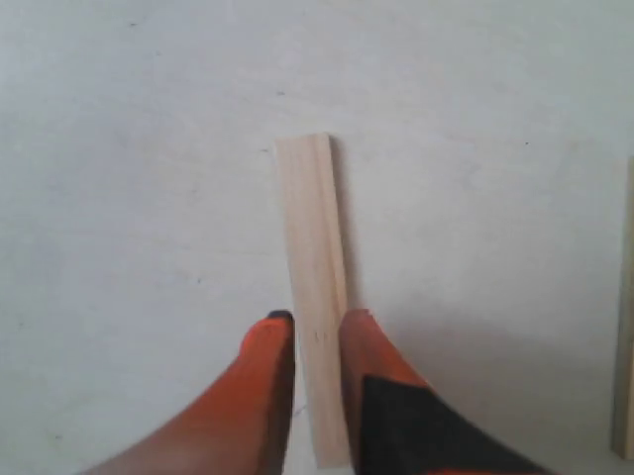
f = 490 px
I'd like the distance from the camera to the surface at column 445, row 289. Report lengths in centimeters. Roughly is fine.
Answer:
17 cm.
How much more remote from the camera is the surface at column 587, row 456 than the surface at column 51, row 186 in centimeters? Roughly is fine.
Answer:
4 cm.
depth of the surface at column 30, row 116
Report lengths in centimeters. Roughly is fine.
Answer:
14 cm.
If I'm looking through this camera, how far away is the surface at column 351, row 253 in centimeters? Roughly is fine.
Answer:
16 cm.
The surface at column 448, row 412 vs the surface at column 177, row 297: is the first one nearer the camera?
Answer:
Yep.
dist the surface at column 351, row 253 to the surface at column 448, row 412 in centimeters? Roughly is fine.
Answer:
9 cm.
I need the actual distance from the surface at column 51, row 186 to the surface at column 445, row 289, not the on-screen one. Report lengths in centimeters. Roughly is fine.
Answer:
13 cm.
